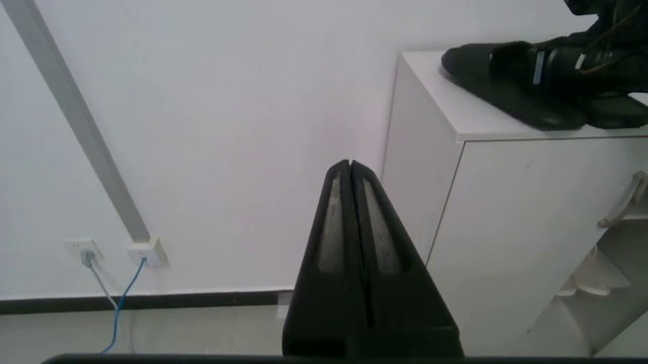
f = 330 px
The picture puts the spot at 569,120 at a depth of 31 centimeters.
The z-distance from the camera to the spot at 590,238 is 44 centimeters.
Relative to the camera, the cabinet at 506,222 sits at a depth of 40 centimeters.
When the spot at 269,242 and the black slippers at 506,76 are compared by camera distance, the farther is the spot at 269,242.
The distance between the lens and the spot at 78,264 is 83 centimeters.
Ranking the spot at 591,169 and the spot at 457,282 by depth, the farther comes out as the spot at 457,282.
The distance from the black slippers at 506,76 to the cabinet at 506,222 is 17 centimeters.
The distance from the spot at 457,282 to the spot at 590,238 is 18 centimeters.
